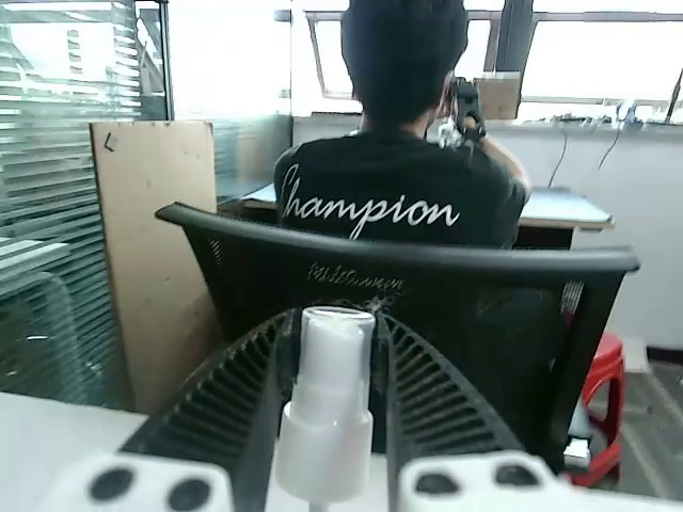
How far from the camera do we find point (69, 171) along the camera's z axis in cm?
100.5

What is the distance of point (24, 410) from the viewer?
0.483 meters

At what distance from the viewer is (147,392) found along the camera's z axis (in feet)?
3.735

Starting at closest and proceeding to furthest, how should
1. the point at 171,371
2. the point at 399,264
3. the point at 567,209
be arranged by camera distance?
1. the point at 399,264
2. the point at 171,371
3. the point at 567,209

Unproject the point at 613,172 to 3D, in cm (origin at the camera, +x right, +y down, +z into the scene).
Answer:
(95.6, -30.8, 177.0)

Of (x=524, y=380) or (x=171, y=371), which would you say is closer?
(x=524, y=380)

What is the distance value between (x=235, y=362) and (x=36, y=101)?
3.417ft

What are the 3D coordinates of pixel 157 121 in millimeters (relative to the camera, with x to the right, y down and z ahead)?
(-469, -327, 1166)

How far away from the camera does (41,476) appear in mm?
397

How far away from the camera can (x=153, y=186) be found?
1.118 meters

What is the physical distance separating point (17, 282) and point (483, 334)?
0.899 meters

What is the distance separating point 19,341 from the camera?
0.953m

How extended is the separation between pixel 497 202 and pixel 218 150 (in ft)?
3.178

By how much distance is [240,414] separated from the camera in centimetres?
9.4

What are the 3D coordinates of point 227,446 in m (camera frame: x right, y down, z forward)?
(-0.022, 0.034, 0.086)

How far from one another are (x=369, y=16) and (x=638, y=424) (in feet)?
4.846

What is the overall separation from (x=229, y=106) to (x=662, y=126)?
4.860ft

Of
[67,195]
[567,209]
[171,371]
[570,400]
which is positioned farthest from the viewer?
[567,209]

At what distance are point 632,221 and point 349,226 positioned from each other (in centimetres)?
149.0

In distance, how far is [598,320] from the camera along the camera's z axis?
0.460 metres

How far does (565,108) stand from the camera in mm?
1862

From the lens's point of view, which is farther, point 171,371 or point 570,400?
point 171,371

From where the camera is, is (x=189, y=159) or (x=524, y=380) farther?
(x=189, y=159)
